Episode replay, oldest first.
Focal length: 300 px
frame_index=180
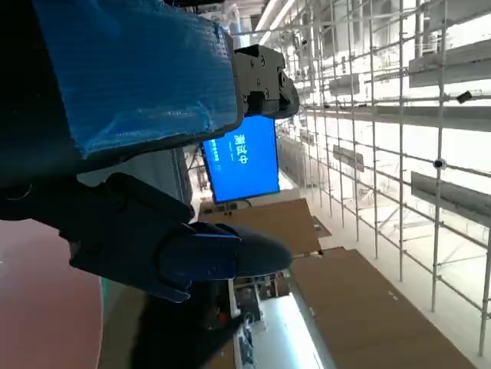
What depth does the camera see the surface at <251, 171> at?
roughly 1.43 m

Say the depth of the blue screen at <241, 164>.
roughly 1.41 m

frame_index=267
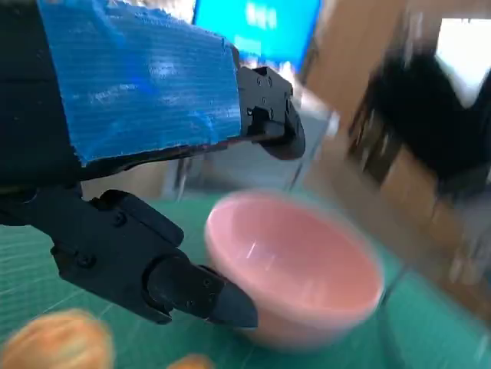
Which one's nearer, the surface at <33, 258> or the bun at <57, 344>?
the bun at <57, 344>

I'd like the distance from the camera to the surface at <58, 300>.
roughly 0.29 m

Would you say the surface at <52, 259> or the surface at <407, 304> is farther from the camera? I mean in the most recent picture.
the surface at <407, 304>

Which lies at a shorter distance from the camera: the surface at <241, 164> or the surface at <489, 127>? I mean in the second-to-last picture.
the surface at <241, 164>

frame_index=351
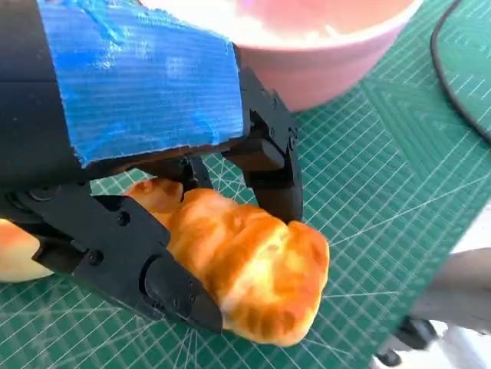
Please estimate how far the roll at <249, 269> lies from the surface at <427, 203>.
roughly 0.16 m

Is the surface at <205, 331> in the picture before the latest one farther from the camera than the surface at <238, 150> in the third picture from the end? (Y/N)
N

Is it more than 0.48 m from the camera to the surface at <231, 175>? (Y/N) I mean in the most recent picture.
N

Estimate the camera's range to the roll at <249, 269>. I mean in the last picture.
roughly 0.11 m

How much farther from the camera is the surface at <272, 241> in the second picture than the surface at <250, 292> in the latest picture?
0.30 m

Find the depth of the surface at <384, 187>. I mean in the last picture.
roughly 0.22 m

